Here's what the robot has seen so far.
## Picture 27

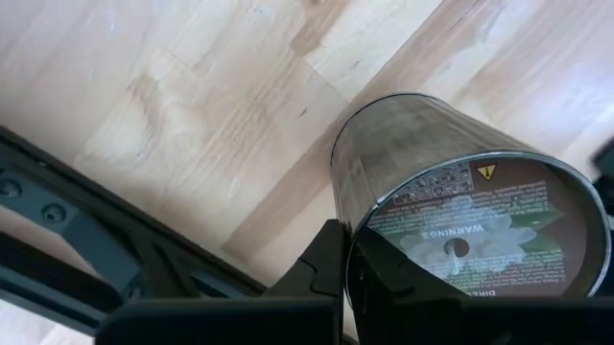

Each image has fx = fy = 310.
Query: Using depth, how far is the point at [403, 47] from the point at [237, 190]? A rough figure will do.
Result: Approximately 132 mm.
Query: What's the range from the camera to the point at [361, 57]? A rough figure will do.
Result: Approximately 180 mm.
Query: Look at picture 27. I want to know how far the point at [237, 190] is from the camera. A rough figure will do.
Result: Approximately 195 mm.
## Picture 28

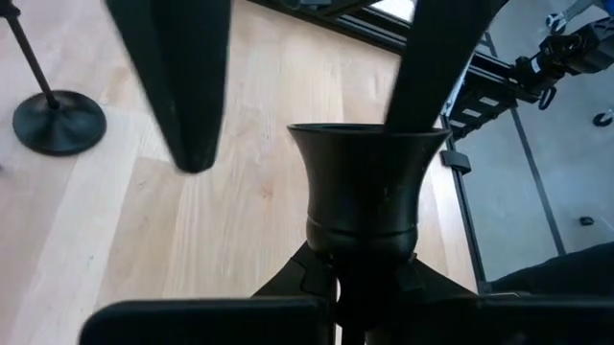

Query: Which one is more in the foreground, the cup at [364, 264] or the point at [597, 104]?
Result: The cup at [364, 264].
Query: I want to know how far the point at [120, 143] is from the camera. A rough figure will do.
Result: Approximately 303 mm.
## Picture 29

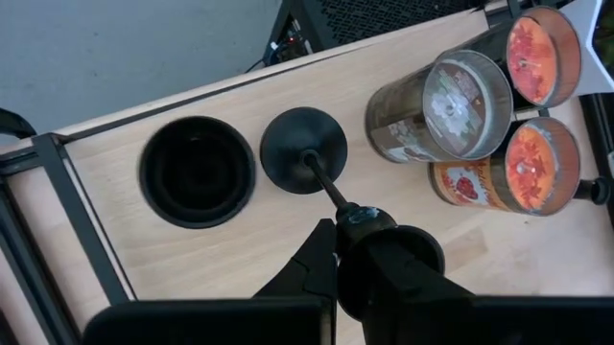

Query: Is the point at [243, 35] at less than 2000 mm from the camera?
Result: Yes.
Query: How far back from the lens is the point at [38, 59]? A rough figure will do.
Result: Approximately 1031 mm.
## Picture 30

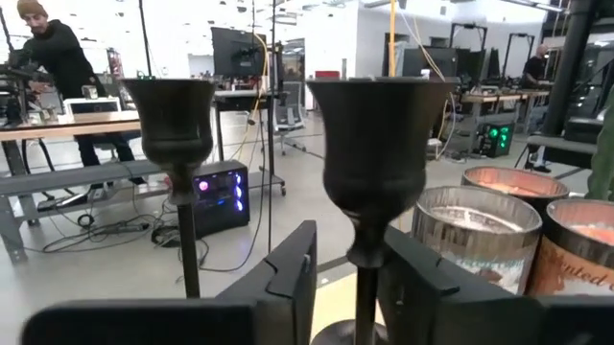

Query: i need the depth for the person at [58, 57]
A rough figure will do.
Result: Approximately 2193 mm.
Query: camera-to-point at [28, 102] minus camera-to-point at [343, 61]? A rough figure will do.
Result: Approximately -4088 mm.
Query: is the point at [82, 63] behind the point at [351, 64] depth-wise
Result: No.
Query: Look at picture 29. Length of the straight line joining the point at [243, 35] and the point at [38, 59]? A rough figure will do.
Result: Approximately 689 mm.
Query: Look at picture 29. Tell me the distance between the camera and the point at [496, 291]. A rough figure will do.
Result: Approximately 518 mm.
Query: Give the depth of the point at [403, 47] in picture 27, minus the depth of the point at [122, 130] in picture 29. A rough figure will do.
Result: -50 mm.
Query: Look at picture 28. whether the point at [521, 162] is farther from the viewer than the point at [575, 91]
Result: No.
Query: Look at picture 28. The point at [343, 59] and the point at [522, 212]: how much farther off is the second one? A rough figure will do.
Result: Approximately 1395 mm.
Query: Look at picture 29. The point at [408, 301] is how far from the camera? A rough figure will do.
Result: Approximately 55 mm.
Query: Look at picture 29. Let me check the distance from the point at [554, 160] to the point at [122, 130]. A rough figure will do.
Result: Approximately 345 mm.
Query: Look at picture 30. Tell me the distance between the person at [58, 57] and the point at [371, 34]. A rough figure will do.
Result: Approximately 5427 mm.
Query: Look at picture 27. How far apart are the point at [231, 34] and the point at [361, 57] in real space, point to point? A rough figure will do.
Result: Approximately 73 mm.
